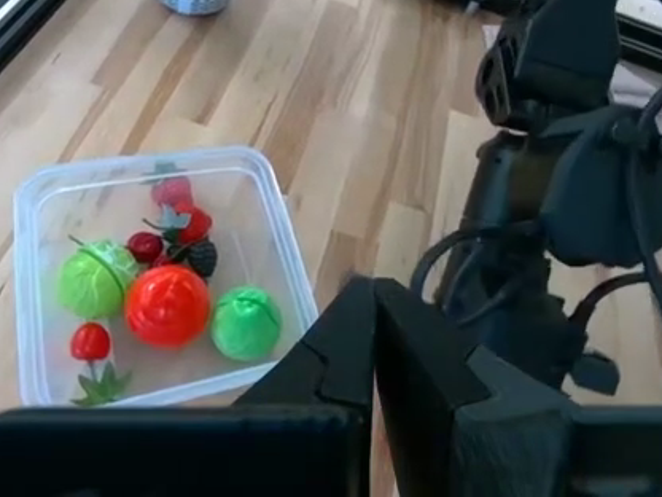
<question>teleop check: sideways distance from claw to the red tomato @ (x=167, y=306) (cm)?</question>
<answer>11.9 centimeters to the left.</answer>
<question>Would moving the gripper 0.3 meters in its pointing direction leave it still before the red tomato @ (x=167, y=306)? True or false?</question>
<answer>False.</answer>
